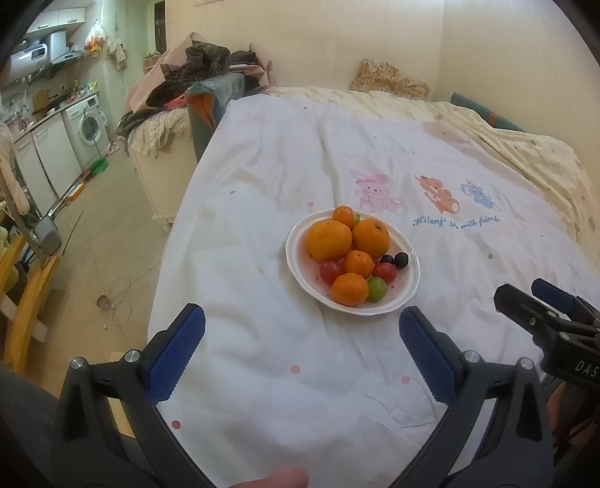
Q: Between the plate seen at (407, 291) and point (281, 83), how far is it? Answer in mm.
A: 1503
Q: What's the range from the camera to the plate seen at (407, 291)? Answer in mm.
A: 282
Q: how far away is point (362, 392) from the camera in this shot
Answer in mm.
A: 200
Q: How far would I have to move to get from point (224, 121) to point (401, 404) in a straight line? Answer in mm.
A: 600
